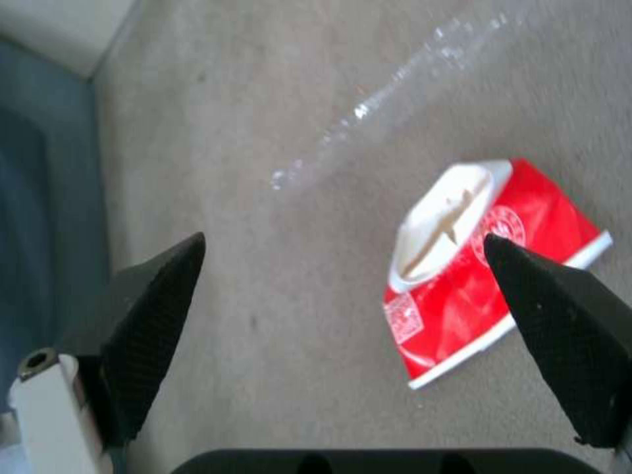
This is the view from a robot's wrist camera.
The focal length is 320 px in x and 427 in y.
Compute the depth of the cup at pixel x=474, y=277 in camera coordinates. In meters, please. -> Close to 0.268 metres.
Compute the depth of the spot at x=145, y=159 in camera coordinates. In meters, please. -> Close to 0.608 metres.
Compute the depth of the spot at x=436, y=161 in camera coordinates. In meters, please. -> Close to 0.312 metres.
